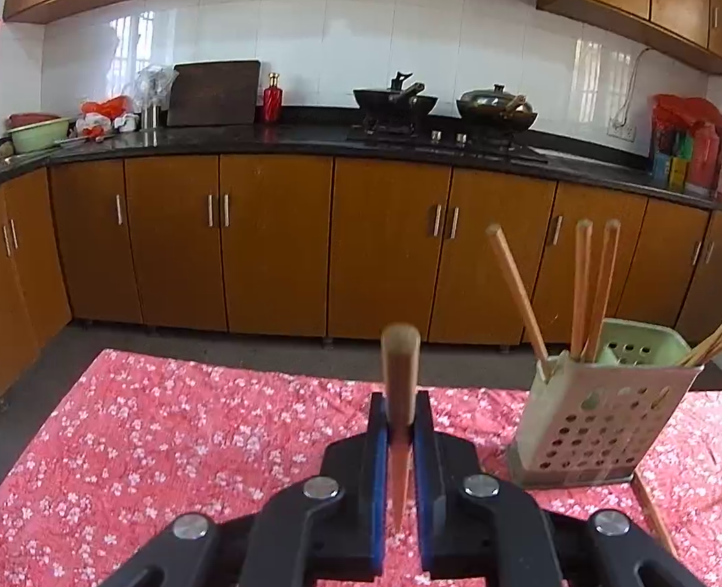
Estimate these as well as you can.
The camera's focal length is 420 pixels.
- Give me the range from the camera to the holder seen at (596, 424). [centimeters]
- 28.7cm
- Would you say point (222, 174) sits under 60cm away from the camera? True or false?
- false
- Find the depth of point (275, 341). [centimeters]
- 165.2cm
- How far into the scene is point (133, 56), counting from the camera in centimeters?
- 162.0cm
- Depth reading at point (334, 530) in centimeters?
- 7.0cm
